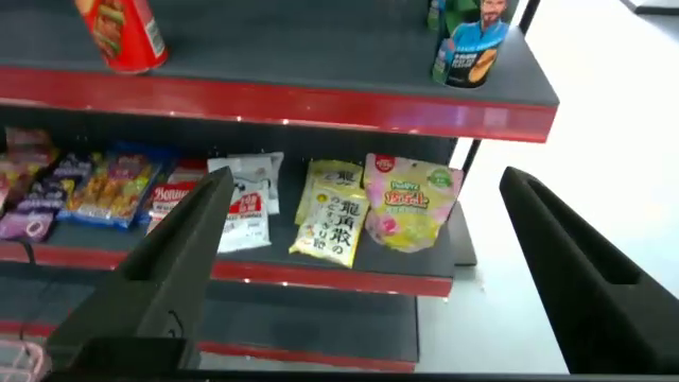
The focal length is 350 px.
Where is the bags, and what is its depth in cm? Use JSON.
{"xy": [335, 218], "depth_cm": 75.0}
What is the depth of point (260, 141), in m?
0.852
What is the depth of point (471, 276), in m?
1.286
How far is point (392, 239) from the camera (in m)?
0.711
